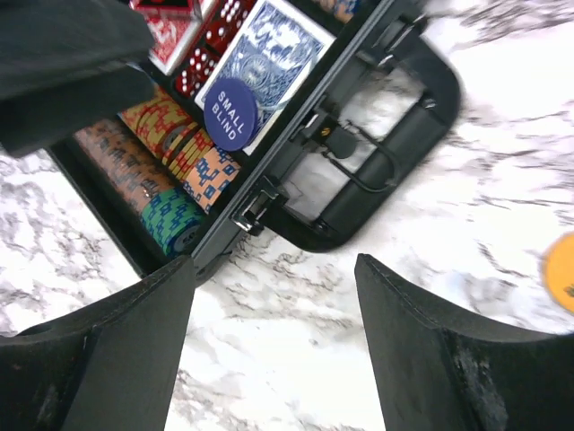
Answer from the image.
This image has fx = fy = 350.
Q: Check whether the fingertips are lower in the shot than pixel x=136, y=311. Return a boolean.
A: false
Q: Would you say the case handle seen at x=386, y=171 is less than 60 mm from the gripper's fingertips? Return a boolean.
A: false
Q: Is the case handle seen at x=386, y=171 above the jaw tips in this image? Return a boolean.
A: true
